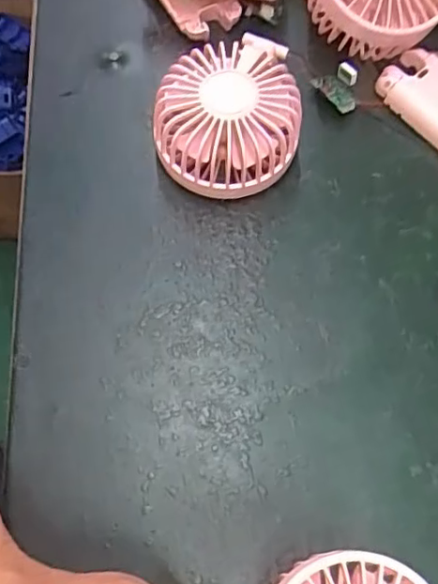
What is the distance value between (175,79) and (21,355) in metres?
0.183

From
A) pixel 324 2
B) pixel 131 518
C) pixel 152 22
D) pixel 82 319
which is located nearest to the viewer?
pixel 131 518

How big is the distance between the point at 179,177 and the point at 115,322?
0.316 ft

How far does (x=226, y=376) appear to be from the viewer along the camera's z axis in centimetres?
33.2

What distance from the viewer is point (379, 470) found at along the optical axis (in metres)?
0.315

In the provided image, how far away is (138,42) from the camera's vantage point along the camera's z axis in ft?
1.372

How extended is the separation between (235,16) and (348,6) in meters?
0.079

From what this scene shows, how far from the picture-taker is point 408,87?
38.8 centimetres

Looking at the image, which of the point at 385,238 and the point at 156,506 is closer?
the point at 156,506

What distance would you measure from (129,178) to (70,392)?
0.145m

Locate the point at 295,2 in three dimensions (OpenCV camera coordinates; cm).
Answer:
(5.3, -20.2, 43.1)

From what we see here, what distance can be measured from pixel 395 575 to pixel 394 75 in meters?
0.295

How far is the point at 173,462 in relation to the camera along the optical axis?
315 mm

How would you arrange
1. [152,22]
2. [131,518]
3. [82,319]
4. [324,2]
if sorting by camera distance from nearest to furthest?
[131,518] → [82,319] → [324,2] → [152,22]

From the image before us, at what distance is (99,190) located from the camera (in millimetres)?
381

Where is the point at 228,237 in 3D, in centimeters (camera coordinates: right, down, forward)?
(0.5, -3.3, 36.2)

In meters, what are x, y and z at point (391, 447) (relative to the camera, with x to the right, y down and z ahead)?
(0.093, 0.084, 0.320)

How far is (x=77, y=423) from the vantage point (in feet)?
1.048

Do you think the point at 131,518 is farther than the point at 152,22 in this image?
No

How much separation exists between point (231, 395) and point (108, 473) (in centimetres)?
7.9

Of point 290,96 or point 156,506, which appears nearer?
point 156,506

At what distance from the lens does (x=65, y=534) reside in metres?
0.298

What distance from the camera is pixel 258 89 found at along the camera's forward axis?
1.126ft
